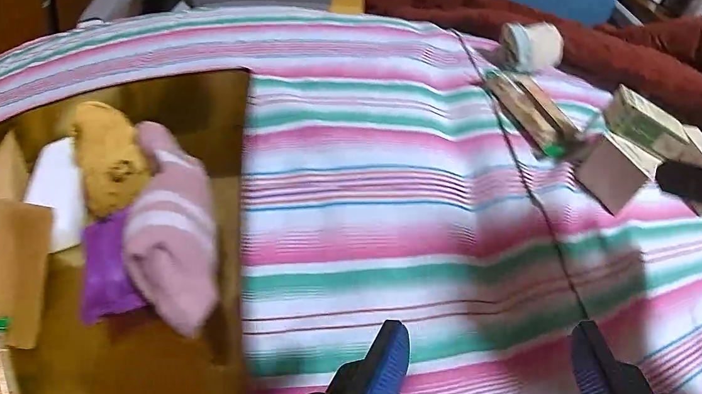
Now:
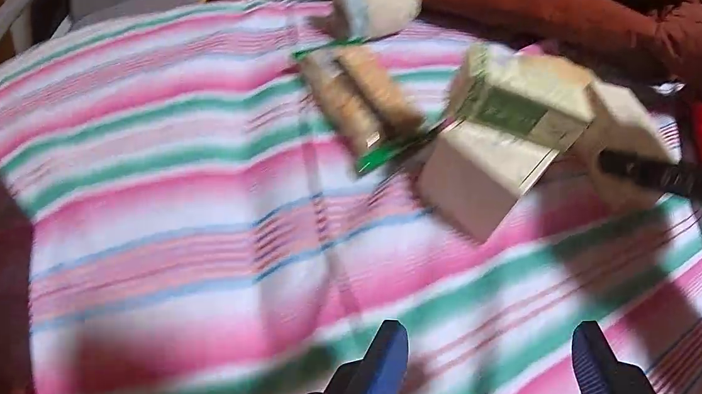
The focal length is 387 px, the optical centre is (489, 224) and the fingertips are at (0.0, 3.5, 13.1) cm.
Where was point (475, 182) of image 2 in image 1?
[621, 172]
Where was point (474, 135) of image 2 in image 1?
[622, 141]
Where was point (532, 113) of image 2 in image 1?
[654, 134]
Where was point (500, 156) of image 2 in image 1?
[637, 156]
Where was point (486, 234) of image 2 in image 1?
[621, 207]
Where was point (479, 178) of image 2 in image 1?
[628, 167]
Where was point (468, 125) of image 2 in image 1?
[617, 136]
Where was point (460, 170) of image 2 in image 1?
[614, 162]
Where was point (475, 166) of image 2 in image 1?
[627, 159]
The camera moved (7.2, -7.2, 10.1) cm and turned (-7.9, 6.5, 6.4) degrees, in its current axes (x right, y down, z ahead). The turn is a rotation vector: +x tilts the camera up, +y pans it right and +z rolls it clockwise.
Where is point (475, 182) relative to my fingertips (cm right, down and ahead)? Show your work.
Match in image 1: (621, 172)
Lens distortion: too large to triangulate
Estimated depth ≈ 19.4 cm
Right of the camera = (x - centre x) * depth / focal length = (475 - 489) * 19.4 / 387 = -0.7 cm
Down from the camera = (y - centre y) * depth / focal length = (182 - 224) * 19.4 / 387 = -2.1 cm
From the fingertips = (right, down, depth) - fingertips = (-0.7, -2.1, 19.4) - (0.0, 3.5, 13.1) = (-0.7, -5.6, 6.3) cm
Between the fingers? no
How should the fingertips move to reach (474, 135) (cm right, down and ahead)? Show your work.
Match in image 1: (622, 141)
Lens distortion: too large to triangulate
Estimated depth ≈ 19.1 cm
Right of the camera = (x - centre x) * depth / focal length = (474 - 489) * 19.1 / 387 = -0.7 cm
Down from the camera = (y - centre y) * depth / focal length = (135 - 224) * 19.1 / 387 = -4.4 cm
From the fingertips = (right, down, depth) - fingertips = (-0.7, -4.4, 19.1) - (0.0, 3.5, 13.1) = (-0.7, -7.9, 6.0) cm
Between the fingers? no
